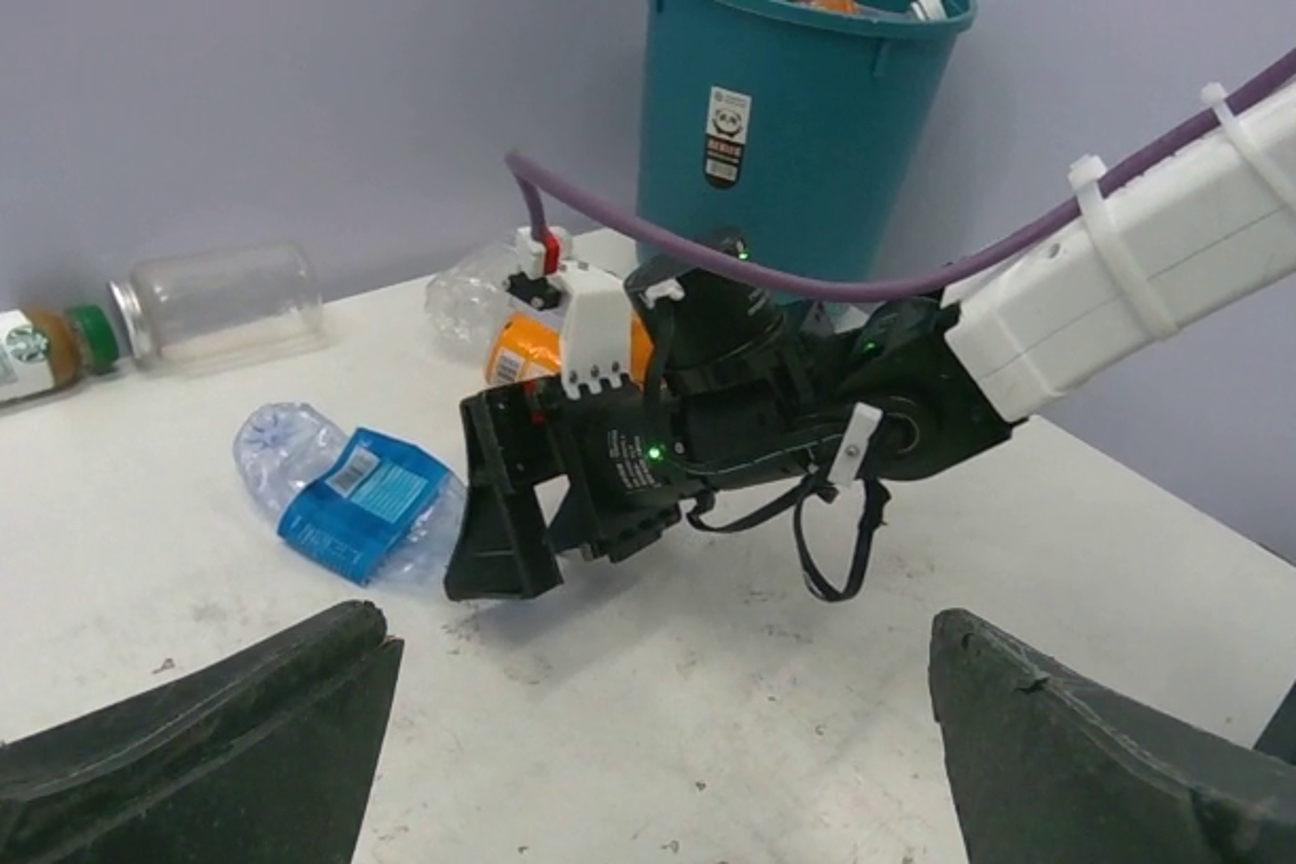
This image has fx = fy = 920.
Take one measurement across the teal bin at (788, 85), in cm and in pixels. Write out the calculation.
Physical size ≈ 20.3 cm
Opposite edges: (644, 123), (916, 140)
Size in the image = √((916 − 644)² + (140 − 123)²) = 273 px
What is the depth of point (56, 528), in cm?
52.2
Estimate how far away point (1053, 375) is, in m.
0.34
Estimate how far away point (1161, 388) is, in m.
0.75
